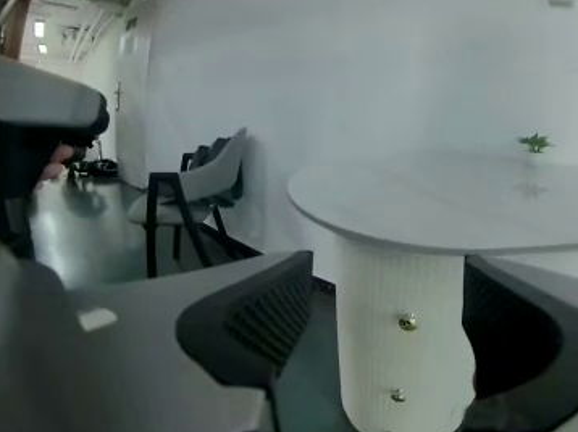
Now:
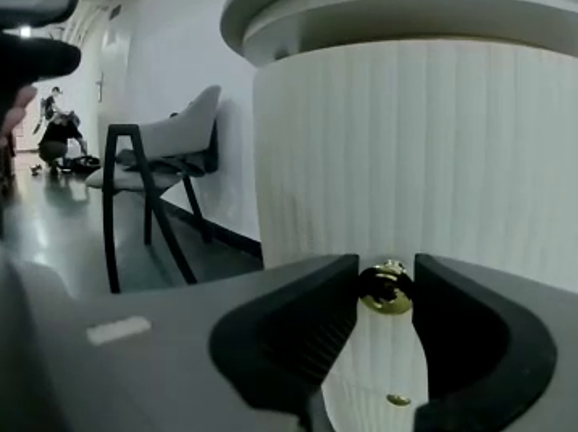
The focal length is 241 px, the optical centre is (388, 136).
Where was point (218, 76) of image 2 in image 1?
[241, 108]
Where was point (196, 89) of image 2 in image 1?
[221, 121]
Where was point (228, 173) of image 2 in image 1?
[252, 200]
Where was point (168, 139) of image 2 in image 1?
[204, 183]
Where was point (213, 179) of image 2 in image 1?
[238, 206]
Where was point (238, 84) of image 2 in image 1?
[260, 121]
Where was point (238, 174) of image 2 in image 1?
[261, 201]
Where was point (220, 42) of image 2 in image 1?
[242, 73]
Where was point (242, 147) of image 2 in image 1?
[266, 179]
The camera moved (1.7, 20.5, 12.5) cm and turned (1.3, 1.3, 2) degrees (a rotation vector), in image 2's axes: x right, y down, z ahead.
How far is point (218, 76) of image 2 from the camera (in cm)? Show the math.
Same point in image 1: (241, 108)
Lens distortion: too large to triangulate
Depth ≈ 98.5 cm
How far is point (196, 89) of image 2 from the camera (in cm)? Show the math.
Same point in image 1: (221, 121)
Lens distortion: too large to triangulate
Depth ≈ 105.0 cm
